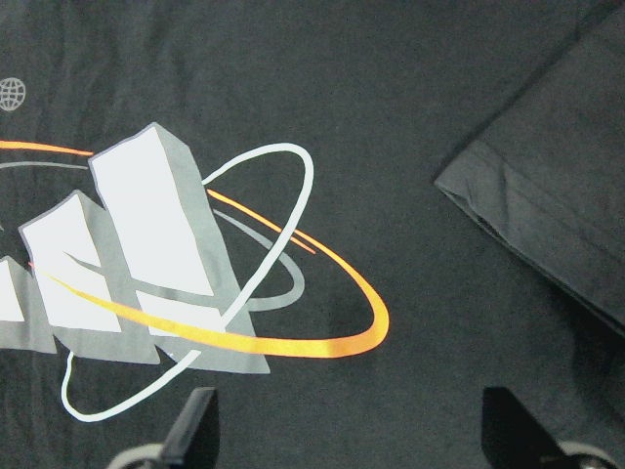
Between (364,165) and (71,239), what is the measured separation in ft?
0.49

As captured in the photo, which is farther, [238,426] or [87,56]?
[87,56]

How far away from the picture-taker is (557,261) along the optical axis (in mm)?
181

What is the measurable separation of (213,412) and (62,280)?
0.14 m

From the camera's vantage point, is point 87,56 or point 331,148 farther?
point 87,56

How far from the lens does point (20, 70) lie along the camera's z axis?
239mm

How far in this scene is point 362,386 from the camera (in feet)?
0.65

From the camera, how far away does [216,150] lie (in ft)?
0.71

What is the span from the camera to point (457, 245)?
196 mm

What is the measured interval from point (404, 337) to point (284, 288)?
0.06m

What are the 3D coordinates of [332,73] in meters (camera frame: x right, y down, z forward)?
(0.009, -0.075, 0.212)

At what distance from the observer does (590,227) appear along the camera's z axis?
0.18m

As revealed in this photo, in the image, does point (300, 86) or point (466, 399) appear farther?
point (300, 86)

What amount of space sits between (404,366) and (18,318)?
7.60 inches

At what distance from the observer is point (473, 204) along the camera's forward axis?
0.19m

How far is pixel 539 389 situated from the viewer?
0.608 ft

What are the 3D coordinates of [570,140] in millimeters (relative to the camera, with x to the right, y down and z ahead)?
(106, -38, 185)

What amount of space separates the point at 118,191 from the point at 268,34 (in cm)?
10.6

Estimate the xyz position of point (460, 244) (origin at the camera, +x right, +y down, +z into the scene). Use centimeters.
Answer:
(6.4, 0.5, 19.6)

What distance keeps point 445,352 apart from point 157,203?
15.0cm

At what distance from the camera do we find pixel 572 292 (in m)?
0.18
